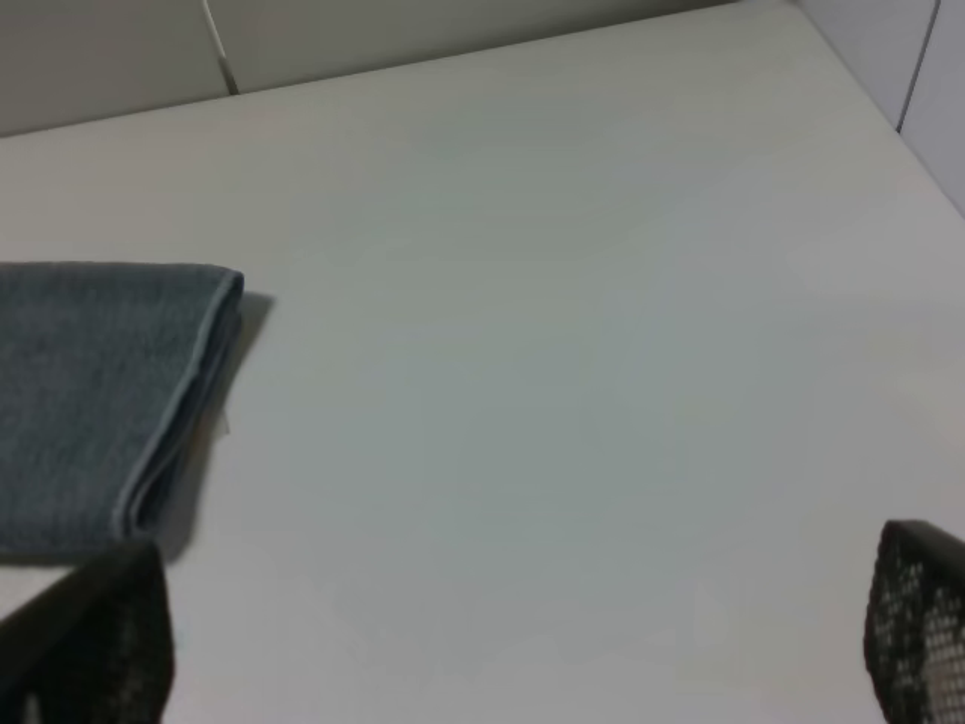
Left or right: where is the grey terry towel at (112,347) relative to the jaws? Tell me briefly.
Left, as far as I can tell.

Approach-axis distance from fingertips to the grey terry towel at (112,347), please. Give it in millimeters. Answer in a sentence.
It's 362 mm.

